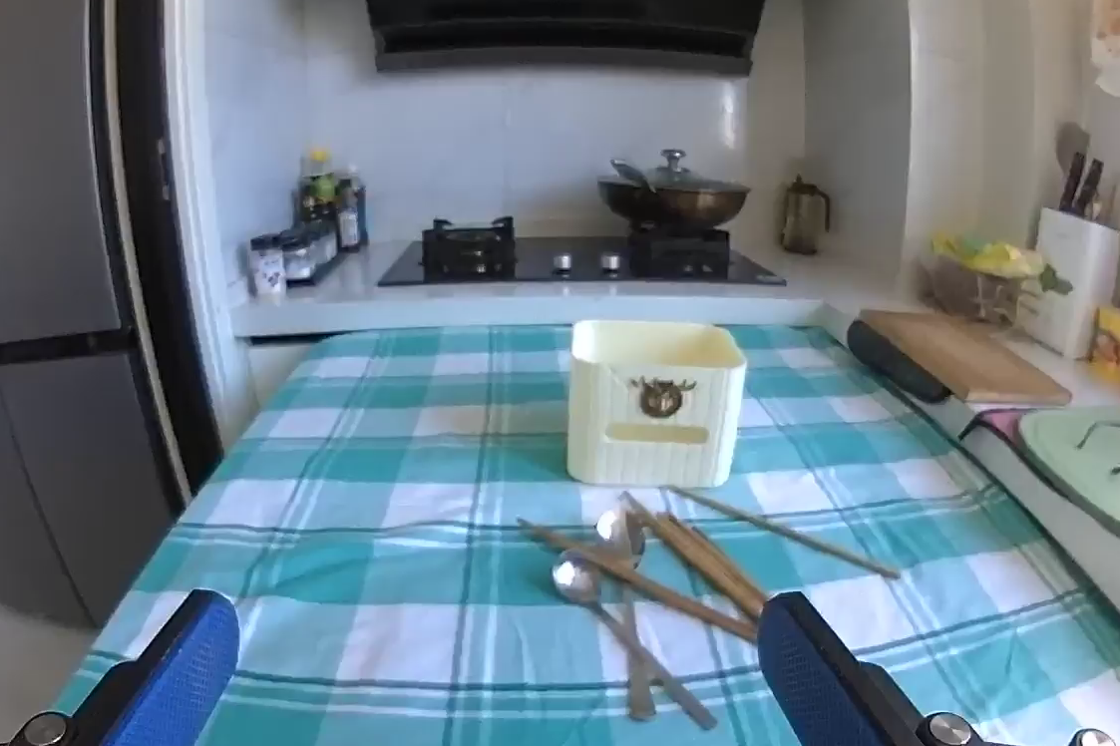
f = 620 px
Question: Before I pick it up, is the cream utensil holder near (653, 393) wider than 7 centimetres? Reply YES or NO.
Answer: YES

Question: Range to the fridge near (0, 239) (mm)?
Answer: 862 millimetres

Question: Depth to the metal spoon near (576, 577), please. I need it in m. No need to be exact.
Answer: 0.44 metres

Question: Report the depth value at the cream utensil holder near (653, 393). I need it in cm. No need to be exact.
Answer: 53 centimetres

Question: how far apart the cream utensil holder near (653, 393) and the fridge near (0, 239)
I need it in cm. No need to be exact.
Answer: 119 centimetres

